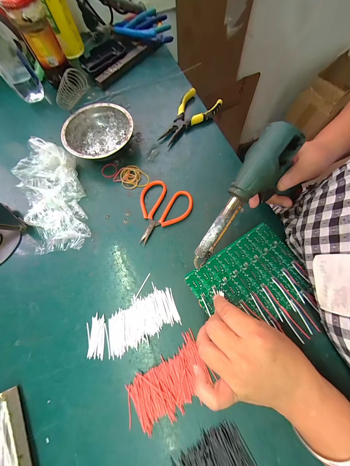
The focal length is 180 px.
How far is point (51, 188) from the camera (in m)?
0.28
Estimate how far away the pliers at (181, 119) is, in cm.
36.0
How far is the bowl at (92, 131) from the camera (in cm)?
33.5
